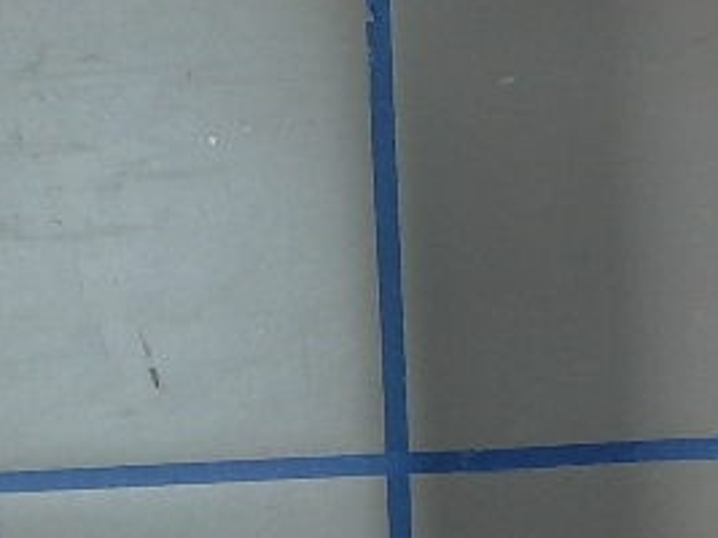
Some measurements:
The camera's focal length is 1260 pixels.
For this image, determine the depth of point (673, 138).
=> The z-distance from the camera to point (673, 138) is 20.5 inches.
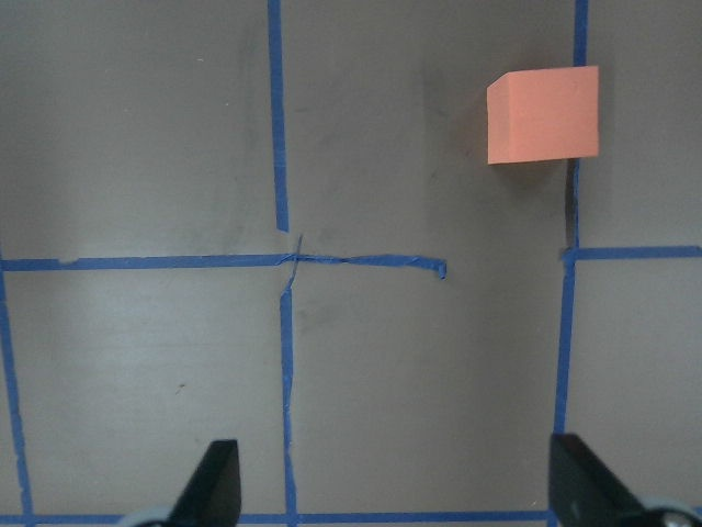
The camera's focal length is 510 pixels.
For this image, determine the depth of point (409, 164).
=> The z-distance from the camera to point (409, 164) is 16.2 inches.
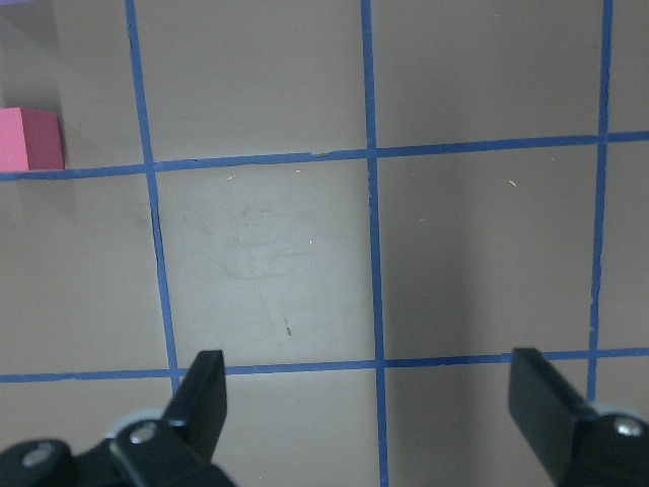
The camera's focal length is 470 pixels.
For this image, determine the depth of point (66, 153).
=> The z-distance from the camera to point (66, 153) is 20.1 inches.
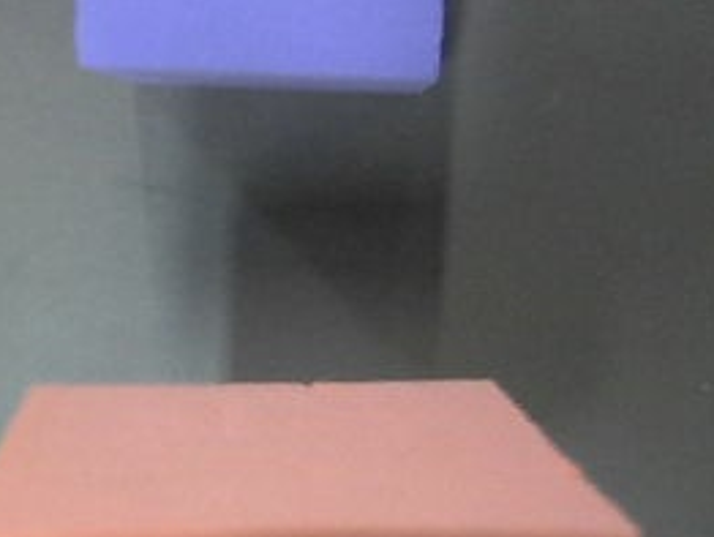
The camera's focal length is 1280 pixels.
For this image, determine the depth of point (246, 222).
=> The z-distance from the camera to point (246, 222) is 10.9 inches.
